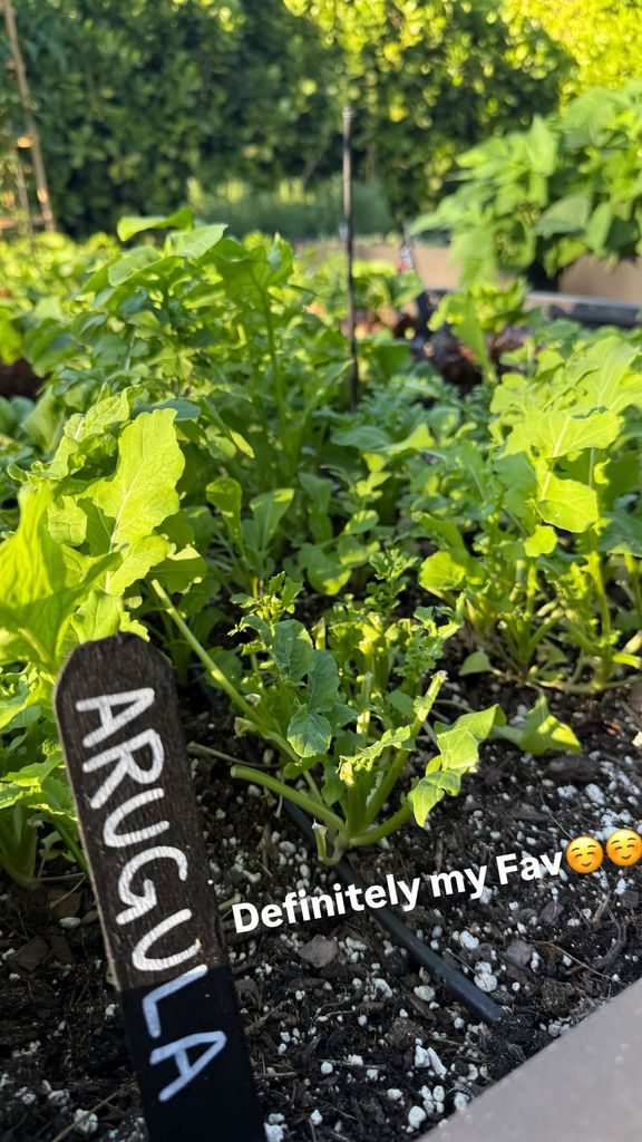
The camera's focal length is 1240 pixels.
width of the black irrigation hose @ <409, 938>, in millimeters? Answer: 7 mm
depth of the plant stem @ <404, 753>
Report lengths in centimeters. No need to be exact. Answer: 58 cm
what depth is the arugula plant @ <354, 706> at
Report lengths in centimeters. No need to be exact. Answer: 60 cm
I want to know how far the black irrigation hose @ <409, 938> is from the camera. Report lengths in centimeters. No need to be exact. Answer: 57 cm
